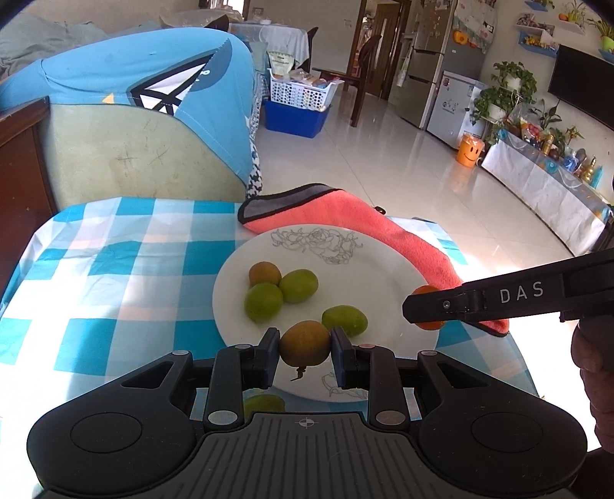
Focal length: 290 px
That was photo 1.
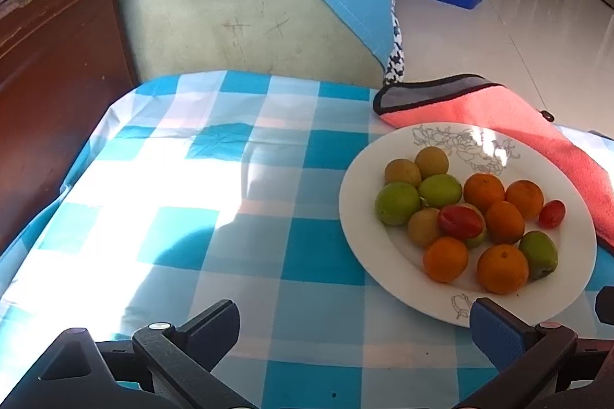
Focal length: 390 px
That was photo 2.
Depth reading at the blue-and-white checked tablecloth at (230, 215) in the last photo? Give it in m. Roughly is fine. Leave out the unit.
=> 0.29
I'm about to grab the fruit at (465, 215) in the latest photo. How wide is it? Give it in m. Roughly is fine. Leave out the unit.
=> 0.03
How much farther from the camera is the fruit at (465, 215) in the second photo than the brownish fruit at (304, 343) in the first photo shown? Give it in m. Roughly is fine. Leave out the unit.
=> 0.10
